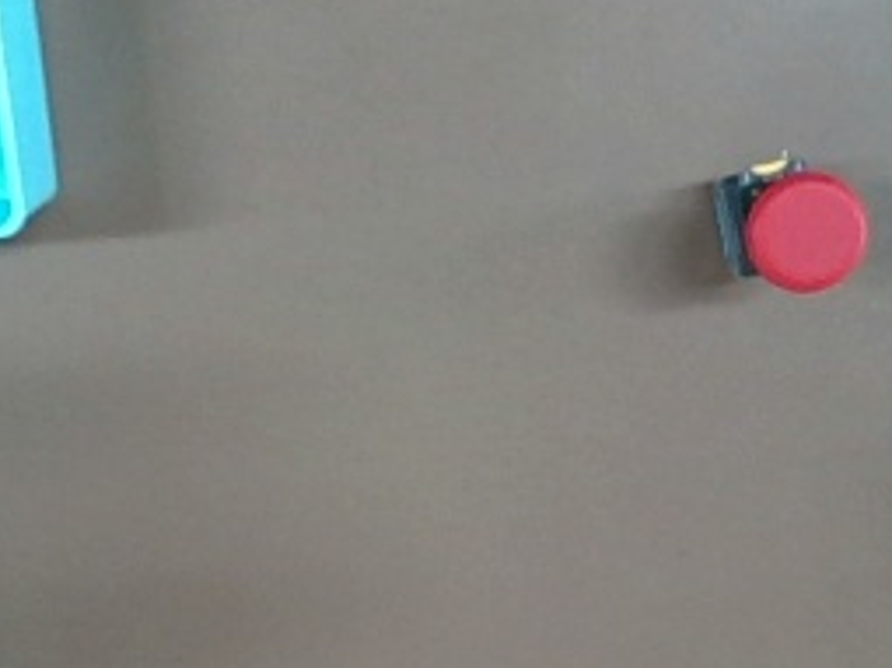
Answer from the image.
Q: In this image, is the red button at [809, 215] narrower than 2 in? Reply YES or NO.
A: YES
